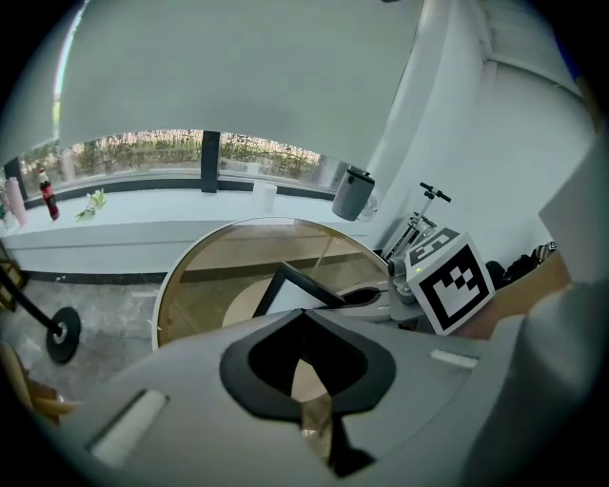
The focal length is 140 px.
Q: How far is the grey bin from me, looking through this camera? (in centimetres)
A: 82.1 cm
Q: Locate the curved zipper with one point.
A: not in the image
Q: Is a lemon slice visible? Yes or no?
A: no
